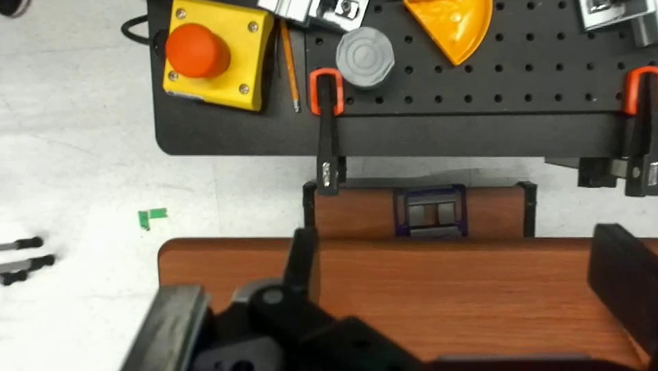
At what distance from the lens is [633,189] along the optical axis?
1.340 feet

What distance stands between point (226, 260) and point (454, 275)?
205mm

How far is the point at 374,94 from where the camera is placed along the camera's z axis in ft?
1.419

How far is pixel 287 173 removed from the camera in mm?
1173

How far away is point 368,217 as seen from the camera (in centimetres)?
112.6

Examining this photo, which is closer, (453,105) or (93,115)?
(453,105)

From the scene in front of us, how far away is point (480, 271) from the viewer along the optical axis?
1.438ft

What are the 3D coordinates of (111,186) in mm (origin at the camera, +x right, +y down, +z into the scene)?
(-510, 2, 1231)

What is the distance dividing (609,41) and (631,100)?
0.053 metres

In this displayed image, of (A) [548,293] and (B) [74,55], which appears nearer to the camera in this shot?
(A) [548,293]

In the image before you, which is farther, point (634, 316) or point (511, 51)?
point (511, 51)

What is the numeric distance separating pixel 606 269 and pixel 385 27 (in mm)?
321

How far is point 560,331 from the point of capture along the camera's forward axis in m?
0.438

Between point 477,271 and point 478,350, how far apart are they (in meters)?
0.074

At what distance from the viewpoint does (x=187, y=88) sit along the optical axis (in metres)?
0.406

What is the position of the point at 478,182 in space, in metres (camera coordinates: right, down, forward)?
(0.355, -0.008, 1.170)

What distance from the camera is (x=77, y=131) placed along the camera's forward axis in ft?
4.016
